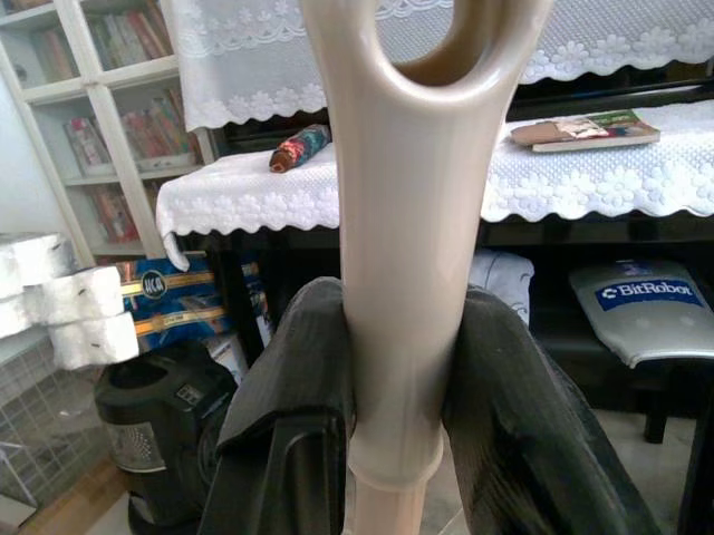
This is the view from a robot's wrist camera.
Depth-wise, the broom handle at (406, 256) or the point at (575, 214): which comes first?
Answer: the broom handle at (406, 256)
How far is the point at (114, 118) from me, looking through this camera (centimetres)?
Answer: 132.0 centimetres
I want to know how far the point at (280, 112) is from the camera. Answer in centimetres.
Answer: 100.3 centimetres
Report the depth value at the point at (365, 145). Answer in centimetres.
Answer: 6.0 centimetres
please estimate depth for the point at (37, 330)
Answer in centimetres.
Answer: 98.6 centimetres
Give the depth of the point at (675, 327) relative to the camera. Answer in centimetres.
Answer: 64.2 centimetres
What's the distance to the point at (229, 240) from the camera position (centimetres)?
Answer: 89.0 centimetres
